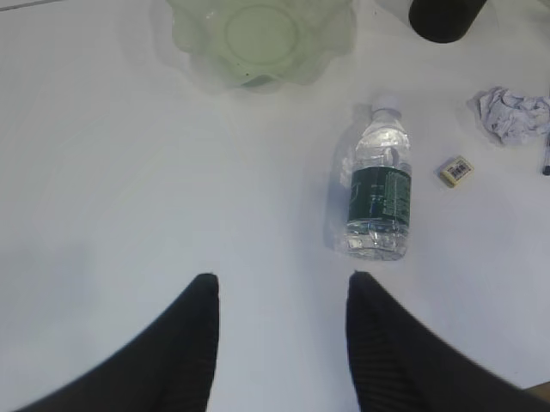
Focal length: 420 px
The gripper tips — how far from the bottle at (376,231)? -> 295 mm
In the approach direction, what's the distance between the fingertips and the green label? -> 282 mm
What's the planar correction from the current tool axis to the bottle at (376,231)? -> right 92 mm and down 106 mm
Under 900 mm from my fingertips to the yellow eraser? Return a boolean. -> true
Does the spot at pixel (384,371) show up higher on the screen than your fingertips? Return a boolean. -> false
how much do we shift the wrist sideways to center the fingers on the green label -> right 98 mm
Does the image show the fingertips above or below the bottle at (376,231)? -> below
